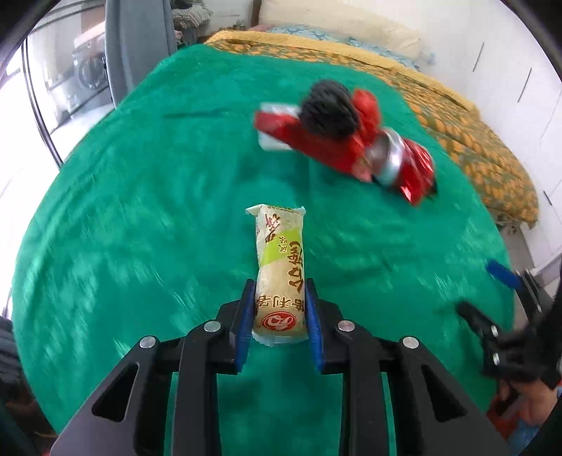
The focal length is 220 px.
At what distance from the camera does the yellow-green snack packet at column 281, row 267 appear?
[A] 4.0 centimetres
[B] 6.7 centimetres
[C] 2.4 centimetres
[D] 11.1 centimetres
D

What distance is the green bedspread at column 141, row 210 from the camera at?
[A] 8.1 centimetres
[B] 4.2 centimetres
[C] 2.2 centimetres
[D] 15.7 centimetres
D

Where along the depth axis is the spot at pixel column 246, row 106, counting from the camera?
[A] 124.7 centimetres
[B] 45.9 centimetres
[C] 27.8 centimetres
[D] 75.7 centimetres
C

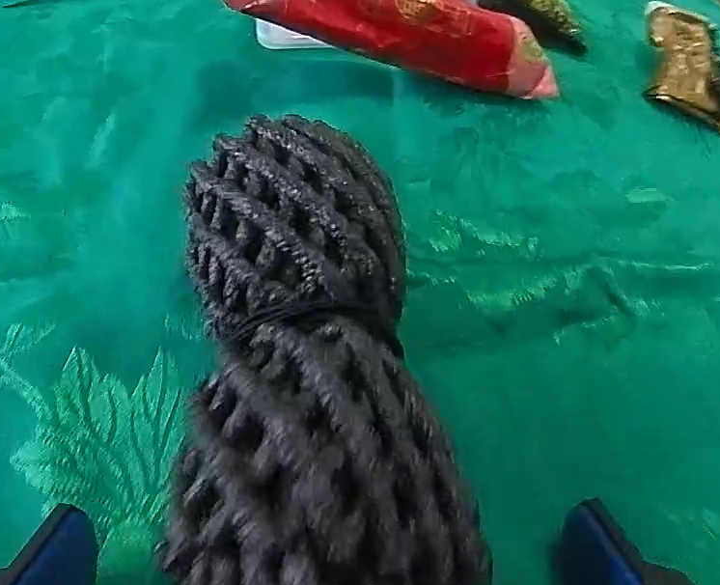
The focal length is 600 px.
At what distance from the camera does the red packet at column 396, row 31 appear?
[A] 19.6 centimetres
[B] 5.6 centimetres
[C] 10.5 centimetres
A

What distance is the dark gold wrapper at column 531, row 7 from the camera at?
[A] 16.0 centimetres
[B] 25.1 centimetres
B

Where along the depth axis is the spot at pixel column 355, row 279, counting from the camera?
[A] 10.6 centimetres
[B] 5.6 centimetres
A

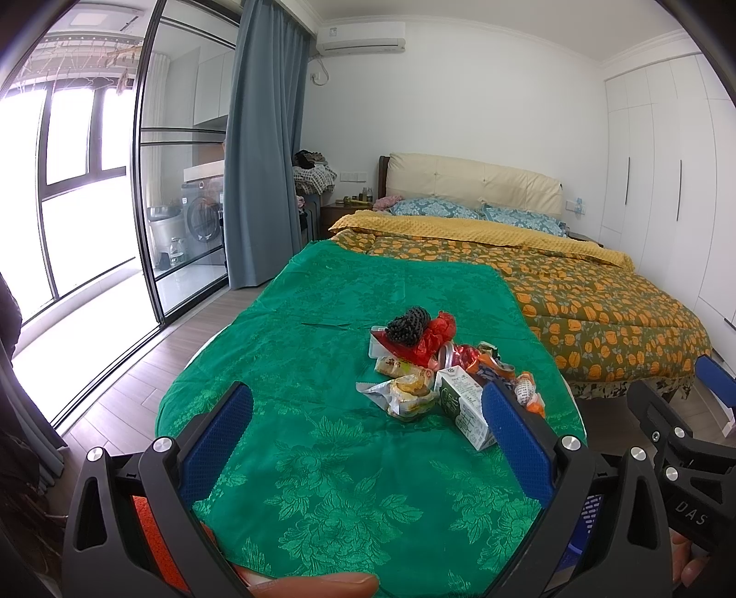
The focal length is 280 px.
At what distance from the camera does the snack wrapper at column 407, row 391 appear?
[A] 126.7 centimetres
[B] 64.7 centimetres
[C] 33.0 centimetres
C

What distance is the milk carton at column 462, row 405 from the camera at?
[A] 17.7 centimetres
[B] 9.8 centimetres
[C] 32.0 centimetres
C

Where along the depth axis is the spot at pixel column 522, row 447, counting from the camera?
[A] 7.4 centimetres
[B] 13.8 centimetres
A

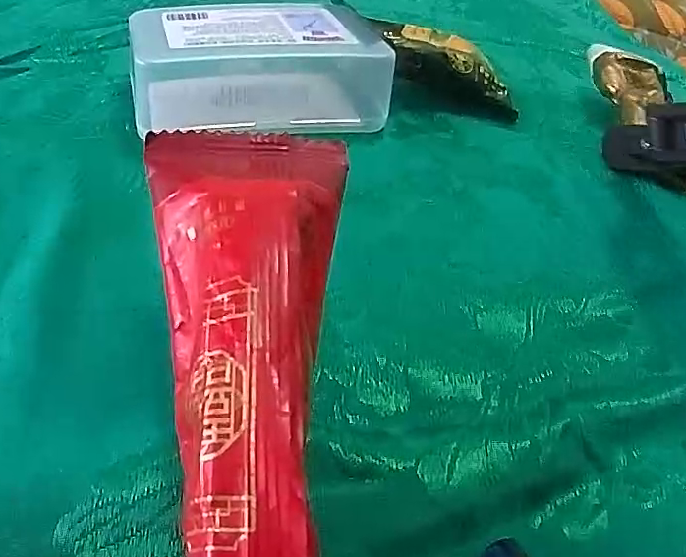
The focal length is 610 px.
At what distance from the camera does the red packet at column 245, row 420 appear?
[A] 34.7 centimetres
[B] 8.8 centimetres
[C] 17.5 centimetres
B

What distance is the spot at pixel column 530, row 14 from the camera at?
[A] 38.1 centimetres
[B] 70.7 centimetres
A

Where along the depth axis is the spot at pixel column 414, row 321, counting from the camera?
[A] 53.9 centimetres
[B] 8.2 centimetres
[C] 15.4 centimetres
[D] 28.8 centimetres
C

